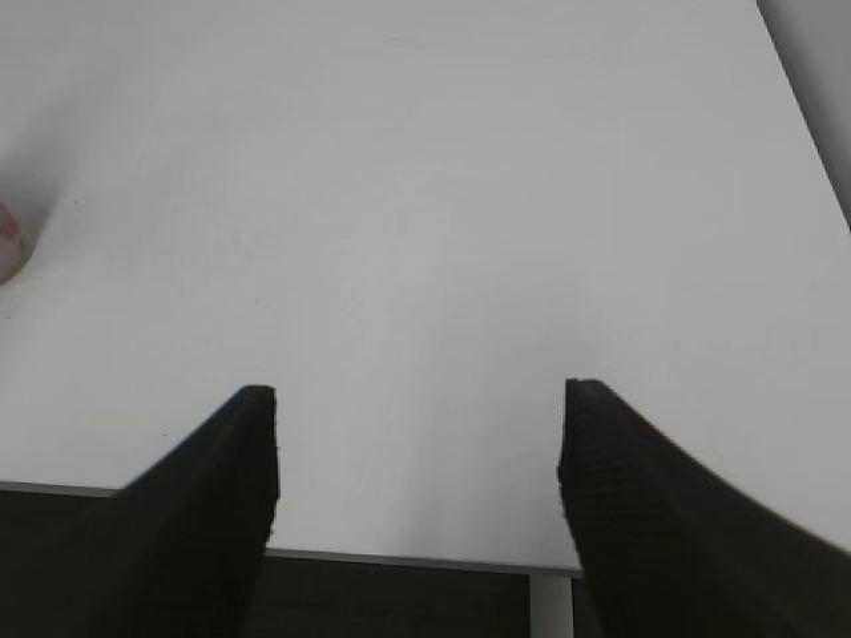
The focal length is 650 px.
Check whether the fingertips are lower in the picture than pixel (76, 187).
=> Yes.
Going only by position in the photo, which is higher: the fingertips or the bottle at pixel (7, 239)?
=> The bottle at pixel (7, 239).
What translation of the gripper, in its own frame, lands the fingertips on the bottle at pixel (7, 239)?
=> 0.264 m left; 0.071 m down; 0.312 m forward.
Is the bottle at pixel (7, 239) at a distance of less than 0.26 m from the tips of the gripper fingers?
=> No.
